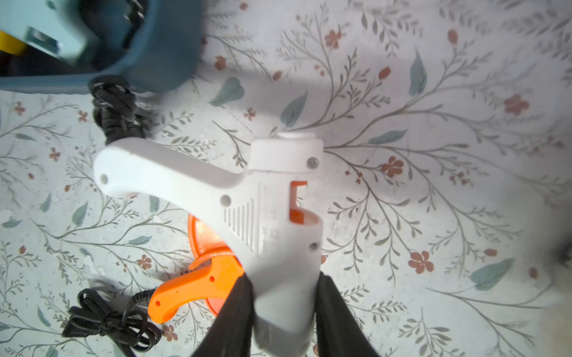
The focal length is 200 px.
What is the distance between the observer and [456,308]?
0.164 metres

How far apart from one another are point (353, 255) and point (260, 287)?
11.9 centimetres

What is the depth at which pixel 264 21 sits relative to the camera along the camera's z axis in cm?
16.8

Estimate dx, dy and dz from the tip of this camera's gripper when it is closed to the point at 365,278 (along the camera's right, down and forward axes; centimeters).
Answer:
(7.0, 3.4, 7.9)

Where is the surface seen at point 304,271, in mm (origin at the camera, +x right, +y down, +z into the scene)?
(8, 36, 80)

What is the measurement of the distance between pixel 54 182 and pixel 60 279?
0.106 metres

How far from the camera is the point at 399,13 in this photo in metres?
0.152

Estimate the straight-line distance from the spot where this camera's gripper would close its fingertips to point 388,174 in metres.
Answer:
0.120

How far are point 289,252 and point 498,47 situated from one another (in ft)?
0.662

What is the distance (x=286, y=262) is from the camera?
7.8cm

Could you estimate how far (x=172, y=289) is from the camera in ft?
0.585

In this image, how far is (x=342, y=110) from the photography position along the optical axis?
0.540 feet

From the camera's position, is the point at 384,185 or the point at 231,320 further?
the point at 384,185

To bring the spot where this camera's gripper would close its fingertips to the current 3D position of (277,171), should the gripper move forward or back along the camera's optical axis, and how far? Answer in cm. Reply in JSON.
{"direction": "back", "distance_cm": 2.0}

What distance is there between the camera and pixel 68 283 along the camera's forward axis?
9.04 inches

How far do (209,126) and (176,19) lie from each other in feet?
0.248

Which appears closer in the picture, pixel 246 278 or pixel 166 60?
pixel 246 278

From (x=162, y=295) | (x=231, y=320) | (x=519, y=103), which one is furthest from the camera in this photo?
(x=162, y=295)

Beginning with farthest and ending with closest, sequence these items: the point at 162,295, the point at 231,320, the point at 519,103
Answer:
the point at 162,295 > the point at 519,103 > the point at 231,320

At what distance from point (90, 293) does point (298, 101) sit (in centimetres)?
28.1

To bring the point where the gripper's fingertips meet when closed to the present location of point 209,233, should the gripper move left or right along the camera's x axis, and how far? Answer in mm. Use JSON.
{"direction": "left", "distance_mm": 70}

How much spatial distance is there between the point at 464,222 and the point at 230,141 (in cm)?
20.3

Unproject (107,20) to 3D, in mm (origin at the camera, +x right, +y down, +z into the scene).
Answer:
(-170, -139, 192)

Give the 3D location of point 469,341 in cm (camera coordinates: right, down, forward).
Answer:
(15.3, 12.8, 16.5)

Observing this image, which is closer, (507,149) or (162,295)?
(507,149)

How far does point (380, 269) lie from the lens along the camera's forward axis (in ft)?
0.562

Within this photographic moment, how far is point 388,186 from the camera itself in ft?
0.539
